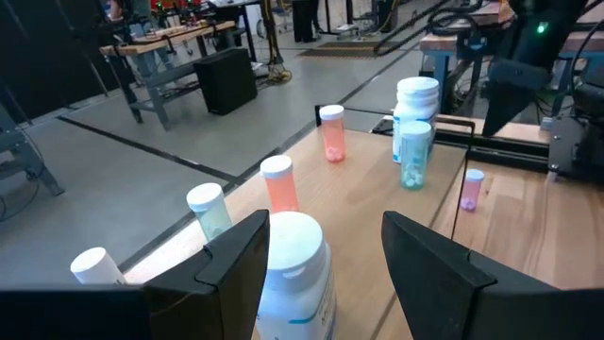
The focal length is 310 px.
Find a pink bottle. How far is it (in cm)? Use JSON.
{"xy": [277, 164], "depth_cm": 24.6}
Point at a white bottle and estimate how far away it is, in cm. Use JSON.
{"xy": [418, 105], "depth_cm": 29.3}
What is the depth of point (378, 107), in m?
2.874
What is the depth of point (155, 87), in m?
2.956
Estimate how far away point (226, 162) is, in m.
2.393
